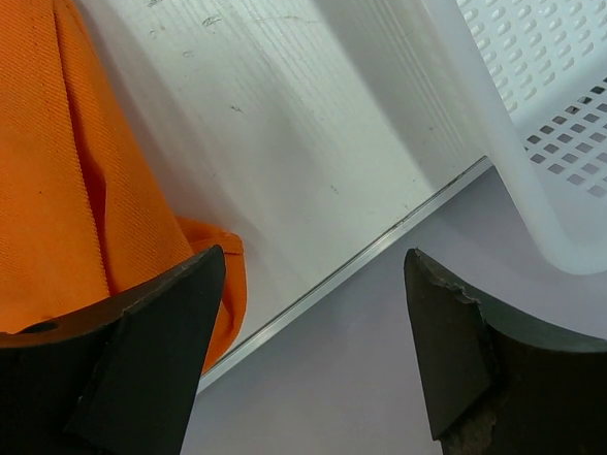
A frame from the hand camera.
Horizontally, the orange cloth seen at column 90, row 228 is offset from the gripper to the left.
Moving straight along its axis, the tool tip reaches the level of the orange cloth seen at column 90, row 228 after 0.6 in.
